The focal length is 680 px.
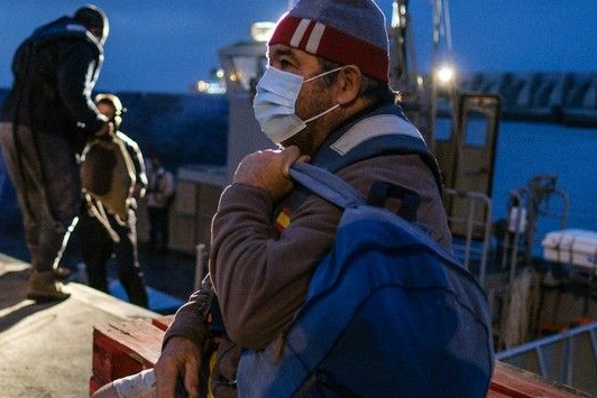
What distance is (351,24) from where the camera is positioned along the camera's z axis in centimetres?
180

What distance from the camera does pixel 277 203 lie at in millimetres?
1713

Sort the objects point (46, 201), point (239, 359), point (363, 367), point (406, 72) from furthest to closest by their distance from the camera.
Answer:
1. point (406, 72)
2. point (46, 201)
3. point (239, 359)
4. point (363, 367)

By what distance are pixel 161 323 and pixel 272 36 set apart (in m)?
1.52

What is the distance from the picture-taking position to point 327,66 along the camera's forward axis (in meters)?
1.81

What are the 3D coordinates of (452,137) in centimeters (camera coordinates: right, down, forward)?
(417, -165, 1924)

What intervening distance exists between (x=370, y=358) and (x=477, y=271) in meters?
16.1

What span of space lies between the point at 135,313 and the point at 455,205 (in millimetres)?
15973

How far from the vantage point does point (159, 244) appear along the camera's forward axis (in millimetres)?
21421

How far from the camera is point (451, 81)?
61.0 feet

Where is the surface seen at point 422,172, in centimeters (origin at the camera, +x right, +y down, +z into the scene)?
(29, -6, 164)

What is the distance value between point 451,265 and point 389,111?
1.78 feet

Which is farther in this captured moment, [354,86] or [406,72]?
[406,72]

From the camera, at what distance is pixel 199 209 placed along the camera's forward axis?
68.0 ft

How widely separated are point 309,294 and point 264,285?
11 cm

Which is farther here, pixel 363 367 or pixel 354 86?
pixel 354 86

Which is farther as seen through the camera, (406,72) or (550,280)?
(406,72)

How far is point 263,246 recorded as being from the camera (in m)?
1.46

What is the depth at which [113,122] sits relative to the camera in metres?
5.73

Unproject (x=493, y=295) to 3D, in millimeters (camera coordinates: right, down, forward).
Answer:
(3644, 1833, 13140)

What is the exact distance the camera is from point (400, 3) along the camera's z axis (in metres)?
18.5

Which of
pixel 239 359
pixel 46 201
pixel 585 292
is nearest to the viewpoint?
pixel 239 359

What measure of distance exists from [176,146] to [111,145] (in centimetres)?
7336
